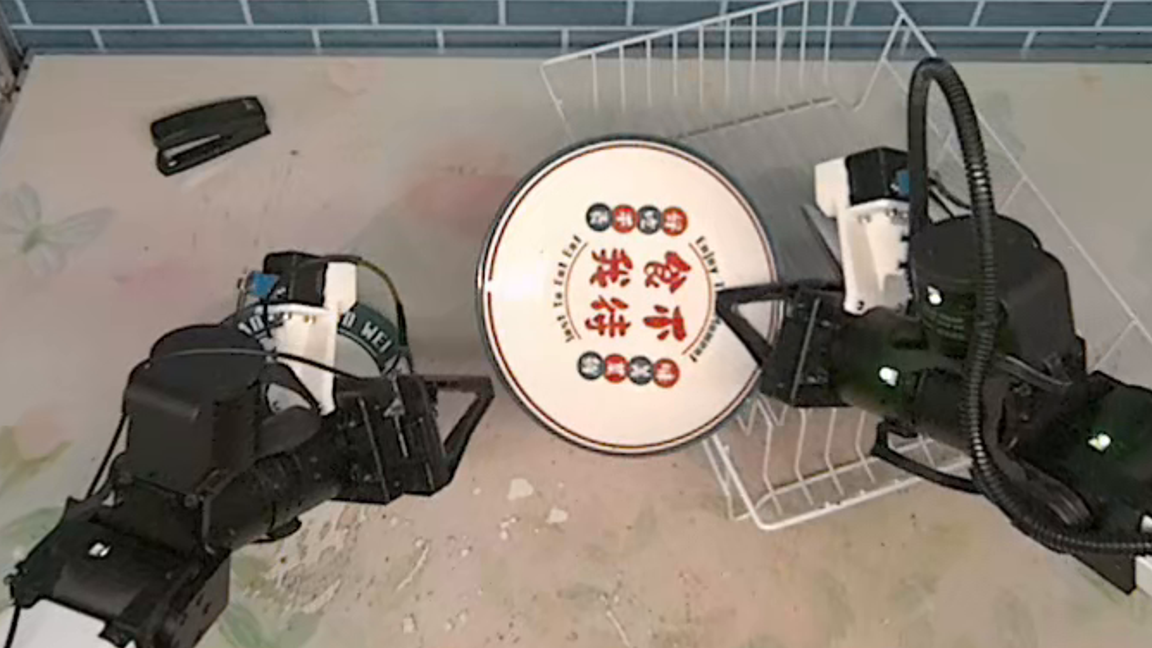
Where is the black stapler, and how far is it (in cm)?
(221, 126), 114.7 cm
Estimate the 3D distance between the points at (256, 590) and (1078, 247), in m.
0.655
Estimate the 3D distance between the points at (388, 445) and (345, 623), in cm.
24.2
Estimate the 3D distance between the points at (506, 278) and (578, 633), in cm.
26.3
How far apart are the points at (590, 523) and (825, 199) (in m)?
0.346
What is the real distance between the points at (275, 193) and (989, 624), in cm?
67.4
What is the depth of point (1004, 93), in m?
1.214
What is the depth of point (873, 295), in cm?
70.6
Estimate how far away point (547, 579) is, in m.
0.905
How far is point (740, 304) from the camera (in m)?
0.769
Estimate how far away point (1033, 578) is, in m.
0.912
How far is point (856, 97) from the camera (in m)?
1.194
